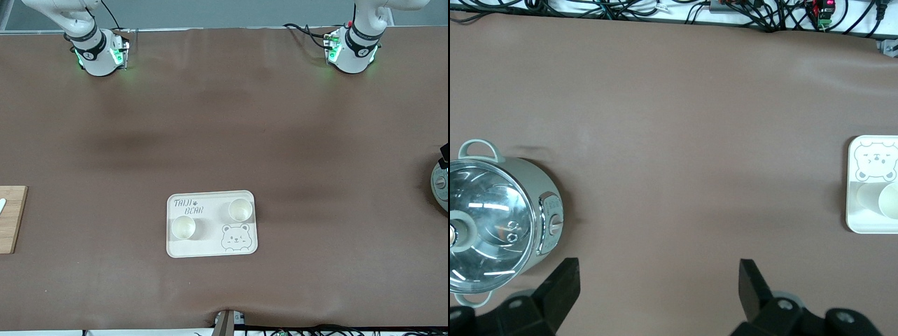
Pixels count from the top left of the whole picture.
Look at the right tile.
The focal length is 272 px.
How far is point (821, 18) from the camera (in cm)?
59.1
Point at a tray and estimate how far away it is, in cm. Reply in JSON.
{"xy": [857, 211], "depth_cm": 60.3}
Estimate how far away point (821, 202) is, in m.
0.611
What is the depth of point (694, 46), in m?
0.599
